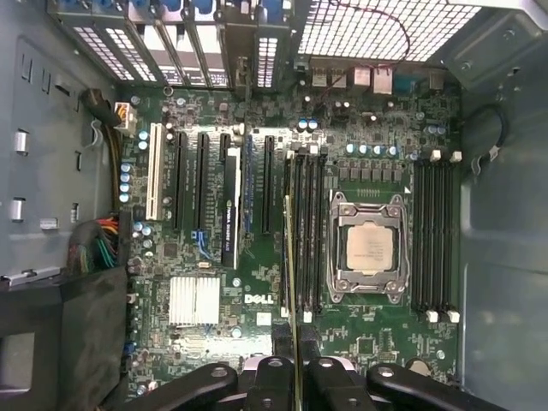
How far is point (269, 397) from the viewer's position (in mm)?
93

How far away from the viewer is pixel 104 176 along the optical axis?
295 millimetres

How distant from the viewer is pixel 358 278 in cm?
31.3

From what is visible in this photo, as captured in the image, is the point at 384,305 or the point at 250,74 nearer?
the point at 250,74

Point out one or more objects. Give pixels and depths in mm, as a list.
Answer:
- processor socket (368, 249): 314 mm
- silver heatsink (194, 300): 302 mm

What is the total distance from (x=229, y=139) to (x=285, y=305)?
6.31 inches

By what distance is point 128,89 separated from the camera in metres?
0.313

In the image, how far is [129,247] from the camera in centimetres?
30.5

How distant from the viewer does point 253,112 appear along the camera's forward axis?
32.1 centimetres

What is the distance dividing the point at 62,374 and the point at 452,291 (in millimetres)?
321

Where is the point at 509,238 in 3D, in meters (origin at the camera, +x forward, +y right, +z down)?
(0.268, 0.189, 0.022)

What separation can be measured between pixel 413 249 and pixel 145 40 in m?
0.286

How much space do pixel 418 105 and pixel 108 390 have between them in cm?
36.8

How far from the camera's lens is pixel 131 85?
1.021 ft

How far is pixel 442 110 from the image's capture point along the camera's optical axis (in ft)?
1.085

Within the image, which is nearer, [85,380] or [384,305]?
[85,380]

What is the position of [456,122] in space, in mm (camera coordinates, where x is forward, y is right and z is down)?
(329, 180, -87)
